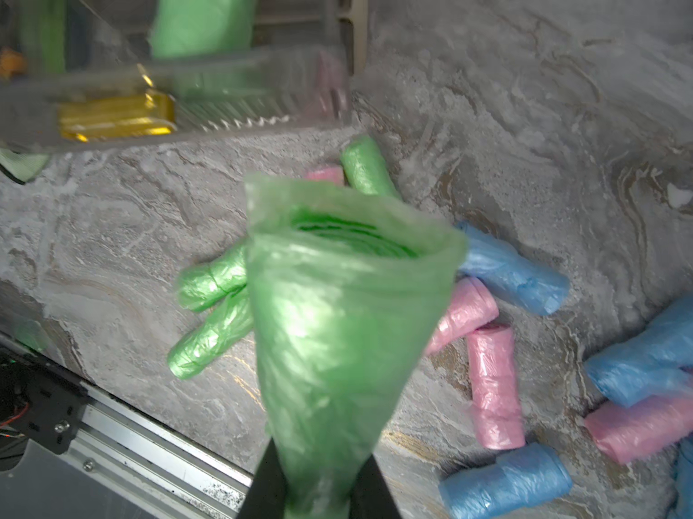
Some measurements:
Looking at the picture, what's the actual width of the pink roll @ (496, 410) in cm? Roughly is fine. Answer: 4 cm
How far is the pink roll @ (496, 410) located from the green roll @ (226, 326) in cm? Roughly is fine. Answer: 25 cm
